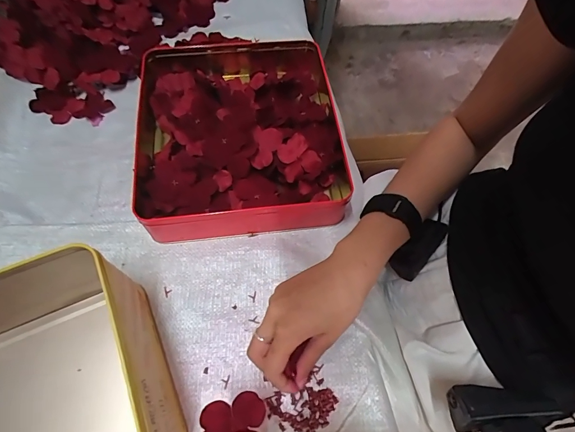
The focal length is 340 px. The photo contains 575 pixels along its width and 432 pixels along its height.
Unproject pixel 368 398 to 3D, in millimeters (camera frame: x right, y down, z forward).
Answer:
(78, 176, 328)

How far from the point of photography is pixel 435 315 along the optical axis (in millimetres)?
359

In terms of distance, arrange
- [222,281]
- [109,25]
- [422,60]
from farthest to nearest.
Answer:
[422,60] > [109,25] > [222,281]

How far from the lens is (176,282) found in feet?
1.242

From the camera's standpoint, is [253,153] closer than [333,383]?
No

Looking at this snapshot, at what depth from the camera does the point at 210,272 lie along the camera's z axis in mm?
386

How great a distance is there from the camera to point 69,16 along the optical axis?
47.9 cm

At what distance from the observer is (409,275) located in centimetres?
36.8

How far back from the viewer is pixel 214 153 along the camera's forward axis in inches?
15.60

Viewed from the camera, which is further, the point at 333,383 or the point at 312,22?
the point at 312,22

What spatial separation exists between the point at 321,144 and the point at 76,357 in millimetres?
356

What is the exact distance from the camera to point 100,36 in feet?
1.588

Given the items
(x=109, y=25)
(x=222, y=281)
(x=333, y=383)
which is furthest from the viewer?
(x=109, y=25)

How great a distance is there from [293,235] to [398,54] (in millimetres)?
1382

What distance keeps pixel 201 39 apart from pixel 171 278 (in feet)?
1.212

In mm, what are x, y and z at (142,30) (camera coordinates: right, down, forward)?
(-217, -277, 514)

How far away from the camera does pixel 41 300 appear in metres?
0.351

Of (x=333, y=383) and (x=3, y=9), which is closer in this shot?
(x=333, y=383)

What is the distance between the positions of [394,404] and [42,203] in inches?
18.10

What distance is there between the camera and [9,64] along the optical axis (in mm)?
454

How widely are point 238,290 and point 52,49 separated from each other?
1.292ft

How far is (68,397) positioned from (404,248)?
1.168 ft

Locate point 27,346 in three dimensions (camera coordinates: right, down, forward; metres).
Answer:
(-0.258, 0.129, 0.339)
